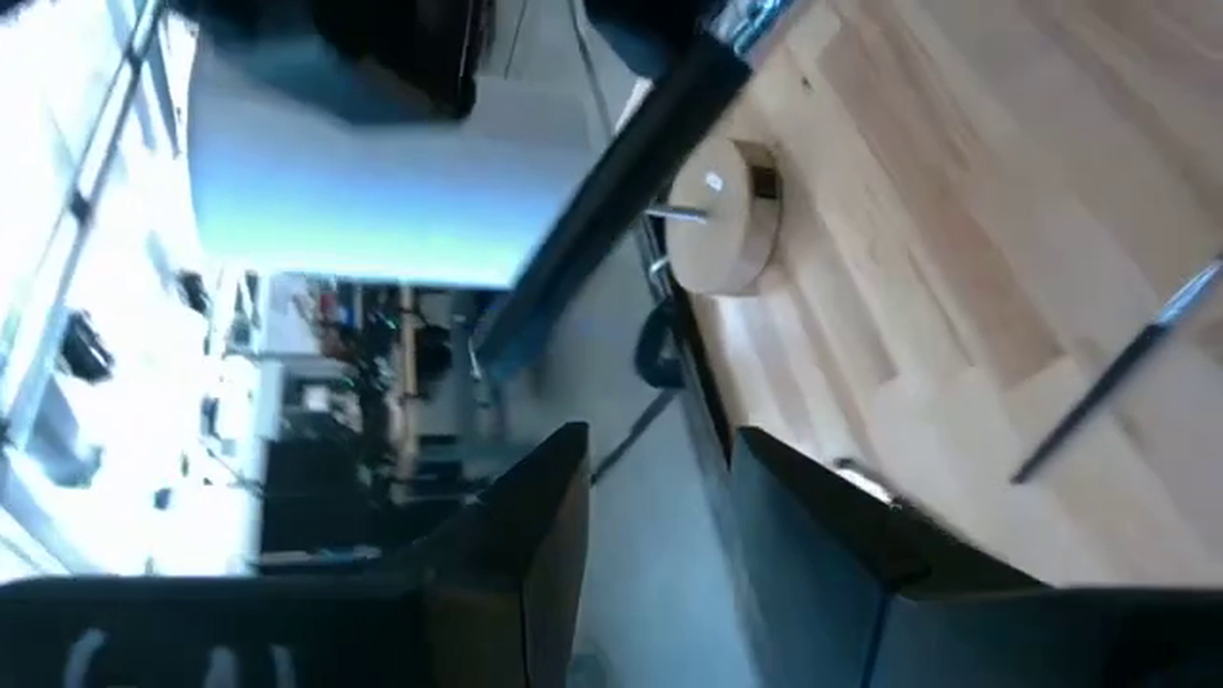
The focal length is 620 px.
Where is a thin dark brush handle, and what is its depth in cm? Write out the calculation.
Pixel: (1153, 333)
Endpoints: (1013, 482), (1161, 325)
Span in pixels = √((1161 - 1013)² + (482 - 325)²) = 216 px
Real span ≈ 9.9 cm
Depth = focal length × real span / span in pixels = 620 × 9.9 / 216 = 28.4 cm
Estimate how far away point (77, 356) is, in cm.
349.4
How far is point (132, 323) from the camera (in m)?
3.891
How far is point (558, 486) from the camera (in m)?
0.079
